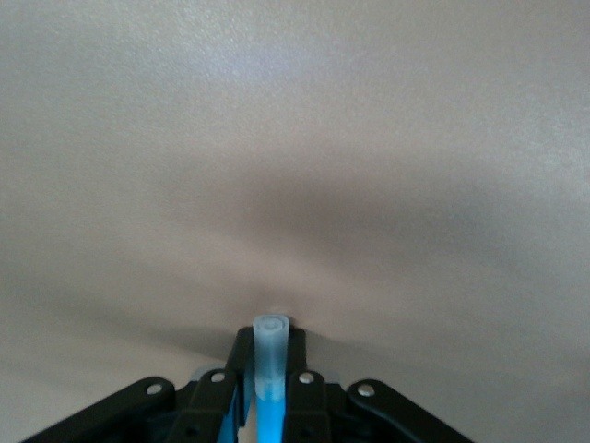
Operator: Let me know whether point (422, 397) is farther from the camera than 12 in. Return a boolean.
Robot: False
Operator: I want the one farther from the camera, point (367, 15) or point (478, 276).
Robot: That would be point (478, 276).
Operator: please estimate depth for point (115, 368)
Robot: It's 6.5 in away.
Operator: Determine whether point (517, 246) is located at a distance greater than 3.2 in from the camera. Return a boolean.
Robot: True
